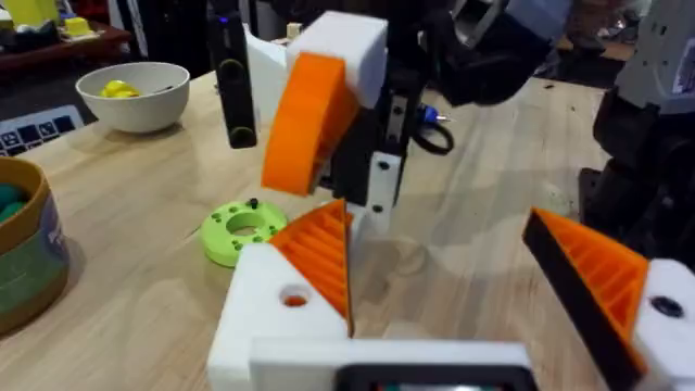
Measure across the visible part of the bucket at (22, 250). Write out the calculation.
True size ≈ 13.1 cm
Edge pixels: (35, 164), (35, 317)
Size in the image = 317 − 164 = 153 px
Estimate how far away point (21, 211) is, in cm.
29.0
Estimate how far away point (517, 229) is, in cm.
45.1
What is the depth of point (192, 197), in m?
0.476
